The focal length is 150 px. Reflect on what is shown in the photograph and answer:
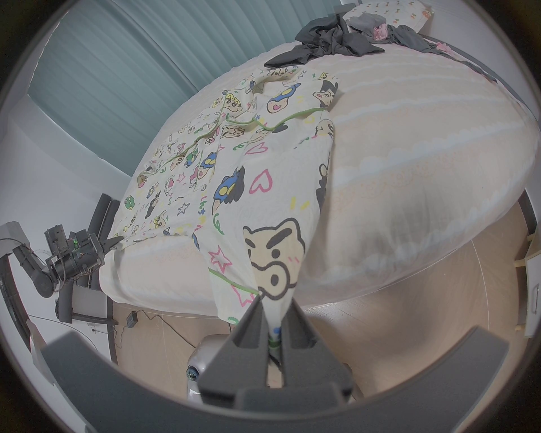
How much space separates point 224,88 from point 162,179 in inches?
19.12

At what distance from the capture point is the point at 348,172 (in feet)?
0.37

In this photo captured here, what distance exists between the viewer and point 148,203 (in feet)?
0.92

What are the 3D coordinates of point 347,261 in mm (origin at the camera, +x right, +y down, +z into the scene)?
(59, 34, 100)

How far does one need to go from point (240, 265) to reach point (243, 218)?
0.03 metres

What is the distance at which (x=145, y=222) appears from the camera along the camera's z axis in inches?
9.68

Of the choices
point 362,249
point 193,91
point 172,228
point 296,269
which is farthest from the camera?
point 193,91

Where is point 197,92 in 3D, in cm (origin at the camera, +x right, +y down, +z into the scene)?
(-72.0, -122.1, 106.6)

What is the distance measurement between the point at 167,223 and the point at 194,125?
33.2cm

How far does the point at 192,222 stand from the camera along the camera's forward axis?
0.510 ft

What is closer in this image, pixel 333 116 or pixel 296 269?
pixel 296 269

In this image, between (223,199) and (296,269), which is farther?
(223,199)

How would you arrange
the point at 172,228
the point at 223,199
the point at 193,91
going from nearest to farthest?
the point at 223,199 < the point at 172,228 < the point at 193,91

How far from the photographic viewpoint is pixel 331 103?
6.27 inches

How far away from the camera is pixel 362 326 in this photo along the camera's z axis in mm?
361

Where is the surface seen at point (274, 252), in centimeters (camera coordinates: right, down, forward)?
(0.2, 1.8, 7.3)

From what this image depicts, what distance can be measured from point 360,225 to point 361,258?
0.082 feet

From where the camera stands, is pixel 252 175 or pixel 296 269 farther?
pixel 252 175

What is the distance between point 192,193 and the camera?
0.19m

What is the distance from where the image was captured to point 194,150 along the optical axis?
0.26 m

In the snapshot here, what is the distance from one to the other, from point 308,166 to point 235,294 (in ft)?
0.34

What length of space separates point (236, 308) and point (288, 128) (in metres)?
0.17

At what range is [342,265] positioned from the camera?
10.1 centimetres
